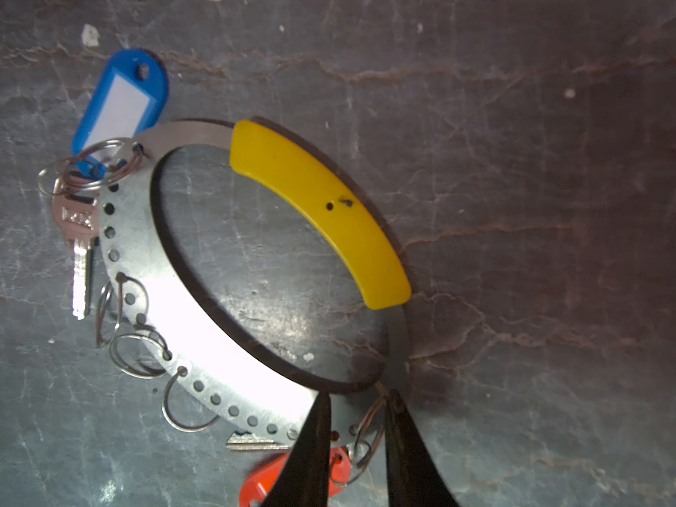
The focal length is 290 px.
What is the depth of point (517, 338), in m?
0.105
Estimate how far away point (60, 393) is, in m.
0.122
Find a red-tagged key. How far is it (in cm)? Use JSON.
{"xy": [258, 483], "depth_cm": 11.8}
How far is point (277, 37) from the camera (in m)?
0.098
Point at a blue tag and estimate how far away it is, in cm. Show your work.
Pixel: (129, 99)
Opposite edges: (93, 95), (154, 123)
Apparent span = √((154 - 93)² + (123 - 95)²) = 67 px
Physical span ≈ 2.3 cm
Depth = focal length × physical span / apparent span = 290 × 2.3 / 67 = 10.0 cm
